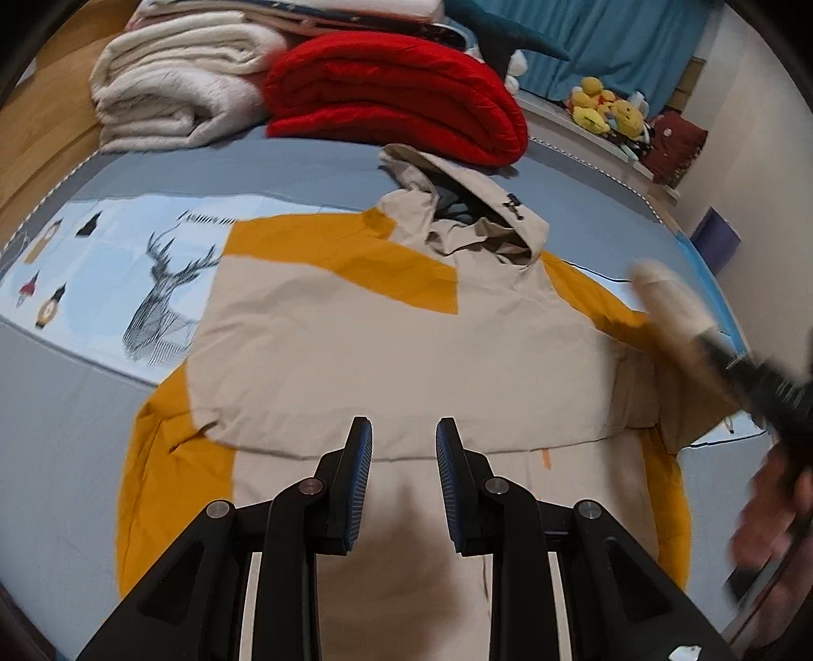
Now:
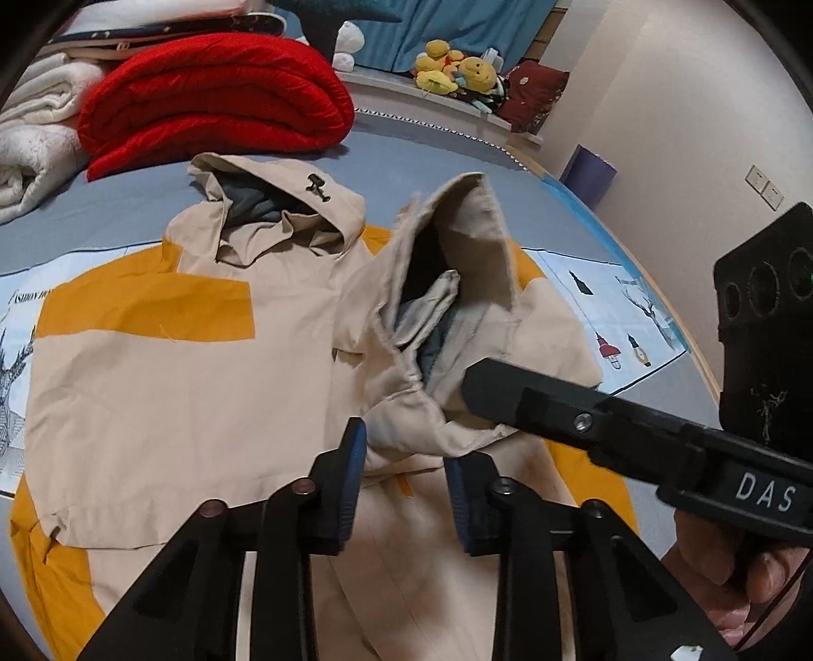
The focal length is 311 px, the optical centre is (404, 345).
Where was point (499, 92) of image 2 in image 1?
[645, 140]
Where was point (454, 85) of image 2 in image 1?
[606, 126]
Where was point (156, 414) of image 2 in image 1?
[363, 350]
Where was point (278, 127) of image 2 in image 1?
[462, 138]
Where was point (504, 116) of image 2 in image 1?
[648, 165]
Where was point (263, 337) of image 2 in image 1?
[464, 315]
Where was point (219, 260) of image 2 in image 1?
[427, 242]
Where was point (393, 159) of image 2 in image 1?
[554, 190]
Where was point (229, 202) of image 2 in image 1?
[437, 196]
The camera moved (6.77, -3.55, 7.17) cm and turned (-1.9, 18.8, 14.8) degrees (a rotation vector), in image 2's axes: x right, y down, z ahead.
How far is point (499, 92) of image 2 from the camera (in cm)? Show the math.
Same point in image 1: (645, 140)
Lens distortion: too large to triangulate
Depth: about 94.7 cm
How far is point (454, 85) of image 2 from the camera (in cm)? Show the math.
Same point in image 1: (606, 126)
Lens distortion: too large to triangulate
Depth: about 83.8 cm
